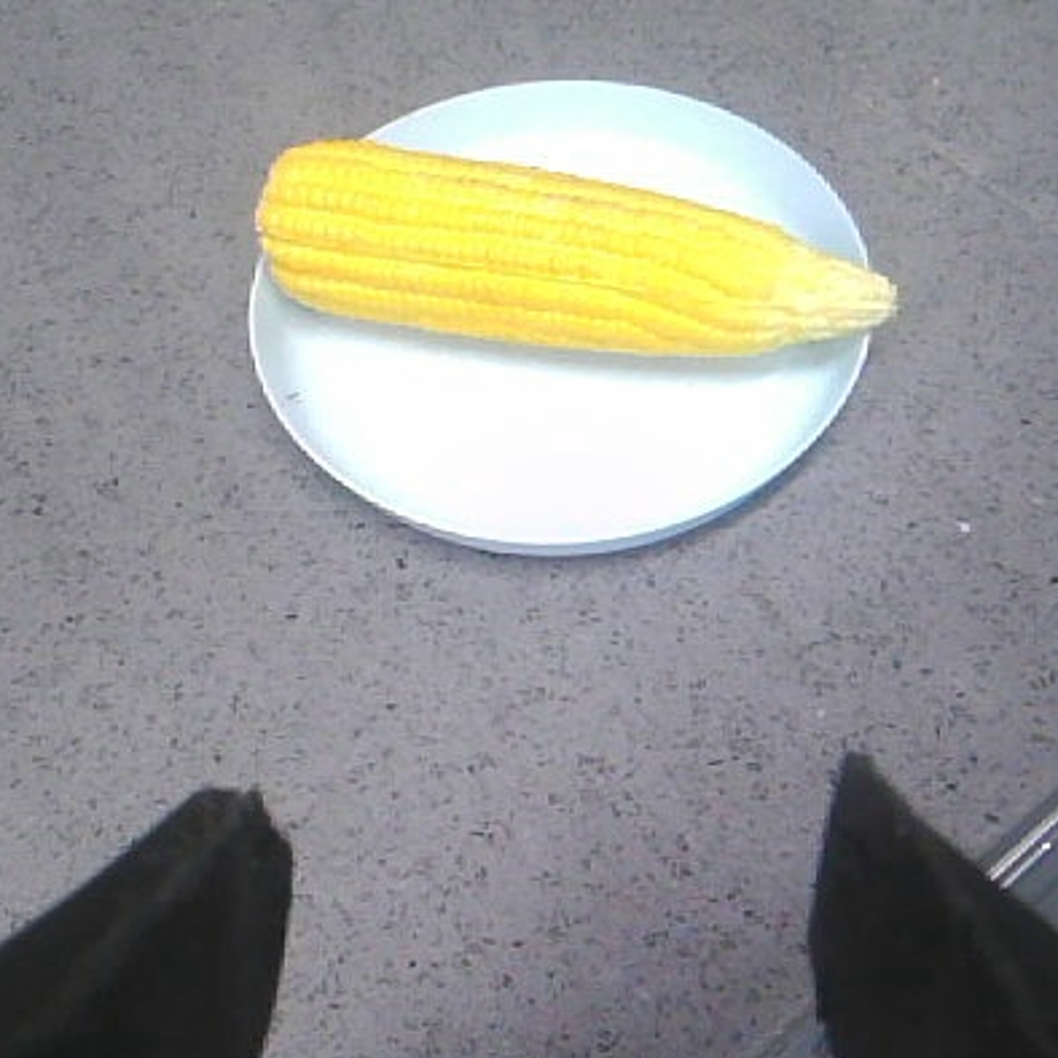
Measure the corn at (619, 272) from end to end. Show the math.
True size ≈ 17.9 cm
Endpoints: (259, 211), (884, 317)
Size in pixels = √((884 − 259)² + (317 − 211)²) = 634 px
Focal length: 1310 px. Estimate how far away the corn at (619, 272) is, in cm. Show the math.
Depth = focal length × true size ÷ size in pixels = 1310 × 17.9 ÷ 634 = 37.0 cm
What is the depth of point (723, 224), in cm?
36.4
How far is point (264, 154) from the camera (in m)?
0.458
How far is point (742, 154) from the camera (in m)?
0.424
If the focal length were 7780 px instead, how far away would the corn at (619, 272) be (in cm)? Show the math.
Depth = focal length × true size ÷ size in pixels = 7780 × 17.9 ÷ 634 = 219.7 cm
